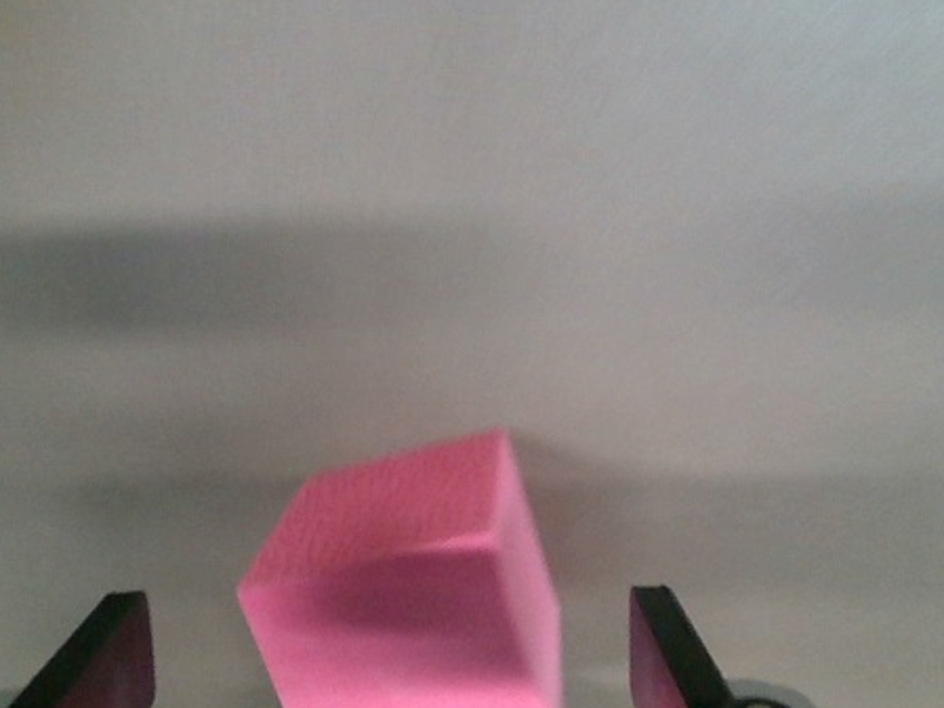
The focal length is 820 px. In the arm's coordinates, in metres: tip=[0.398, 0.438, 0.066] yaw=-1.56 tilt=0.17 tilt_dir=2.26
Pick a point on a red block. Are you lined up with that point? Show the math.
Red block: pixel (413, 616)
Where the gripper would land: (393, 599)
Gap right in the picture ≈ 0.005 m
Gap up in the picture ≈ -0.002 m
Picture right, in the arm's axes = (cos(yaw), sin(yaw)) = (cos(-1.56), sin(-1.56)) = (0.011, -1.000)
Picture up, in the arm's axes = (-sin(yaw), cos(yaw)) = (1.000, 0.011)
Move = gap right · picture right + gap up · picture up = 0.005 · (0.011, -1.000) + (-0.002) · (1.000, 0.011) = (-0.002, -0.005) m
Goal = tip + move = (0.398, 0.438) + (-0.002, -0.005) = (0.396, 0.433) m
Length of the move = √((-0.002)² + (-0.005)²) = 0.005 m
Lined up (within 0.02 m)? 0.005 < 0.02, so yes
